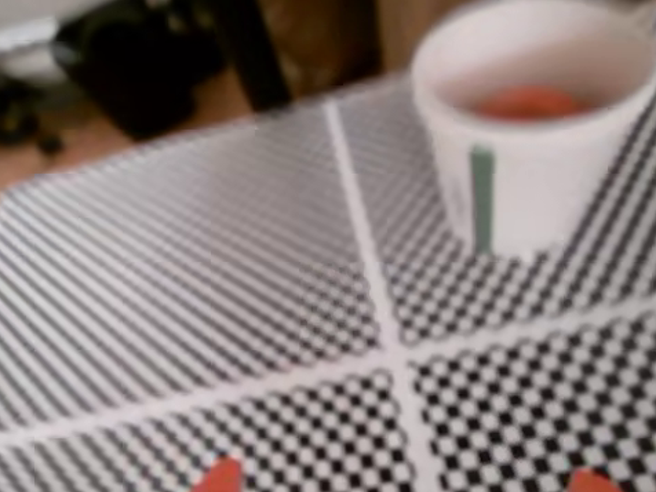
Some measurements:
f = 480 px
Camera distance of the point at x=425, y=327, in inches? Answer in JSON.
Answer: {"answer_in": 9.6}
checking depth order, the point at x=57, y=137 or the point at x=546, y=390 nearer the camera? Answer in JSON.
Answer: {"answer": "point at x=546, y=390"}
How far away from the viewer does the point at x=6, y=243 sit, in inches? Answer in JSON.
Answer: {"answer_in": 13.1}
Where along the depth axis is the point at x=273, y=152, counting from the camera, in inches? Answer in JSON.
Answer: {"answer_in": 13.2}
